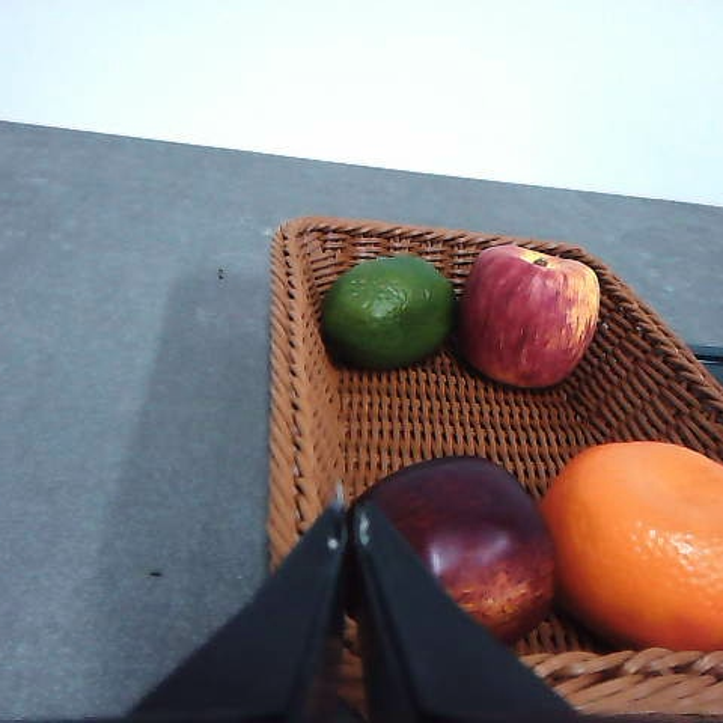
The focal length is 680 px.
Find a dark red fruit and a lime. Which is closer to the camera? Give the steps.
Dark red fruit: at (464, 543), depth ≈ 19.5 cm
Lime: at (387, 311), depth ≈ 33.6 cm
Compare the depths: 19.5 < 33.6
Answer: dark red fruit
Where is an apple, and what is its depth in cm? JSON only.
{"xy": [527, 314], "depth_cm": 33.4}
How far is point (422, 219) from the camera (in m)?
0.611
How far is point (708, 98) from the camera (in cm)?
70.7
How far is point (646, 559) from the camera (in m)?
0.208
